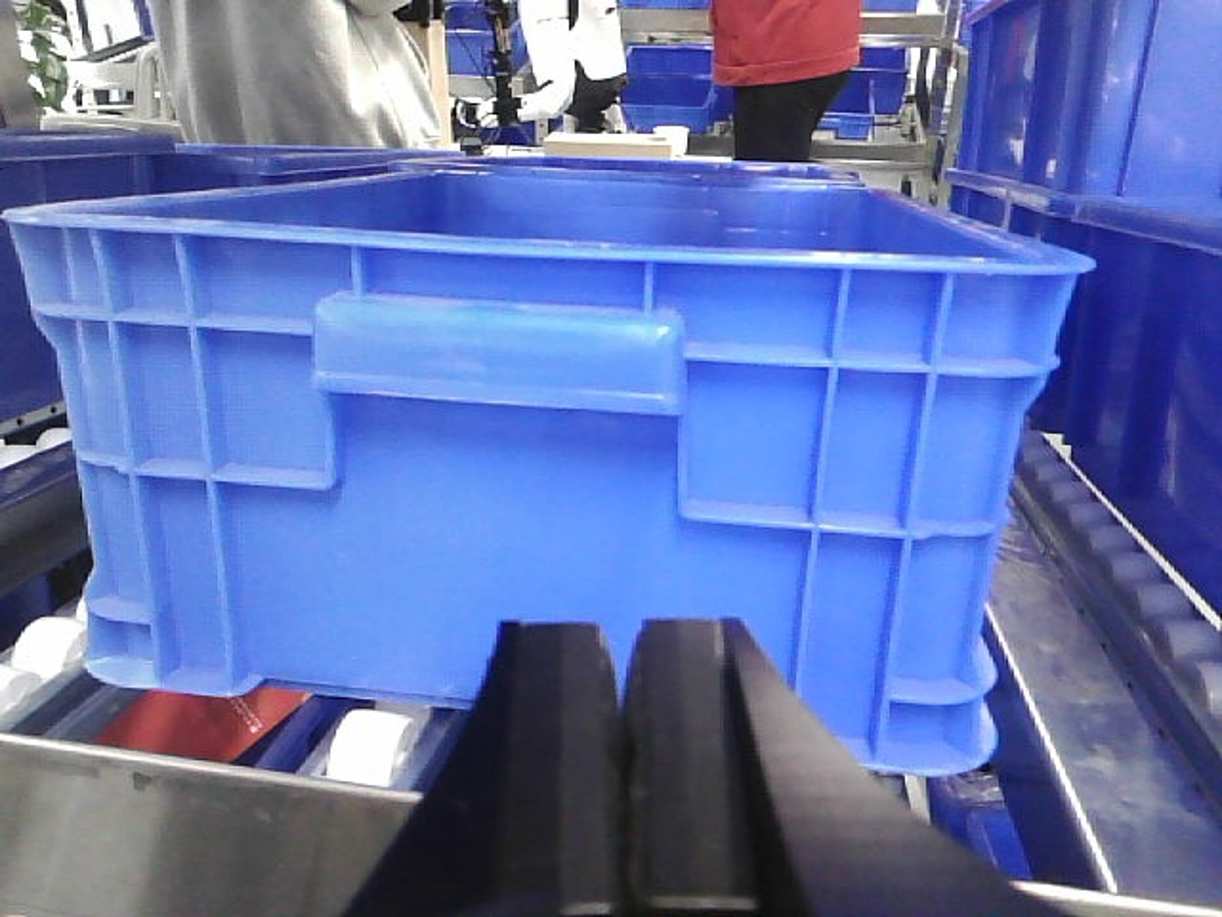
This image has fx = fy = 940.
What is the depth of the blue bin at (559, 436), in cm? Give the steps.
True size ≈ 28.6 cm
Edges: (61, 381), (1006, 486)
Size in pixels = √((1006 − 61)² + (486 − 381)²) = 951 px
Depth = focal length × true size ÷ size in pixels = 940 × 28.6 ÷ 951 = 28.3 cm
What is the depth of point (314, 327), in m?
0.257
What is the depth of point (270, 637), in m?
0.317
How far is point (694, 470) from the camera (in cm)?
27.4
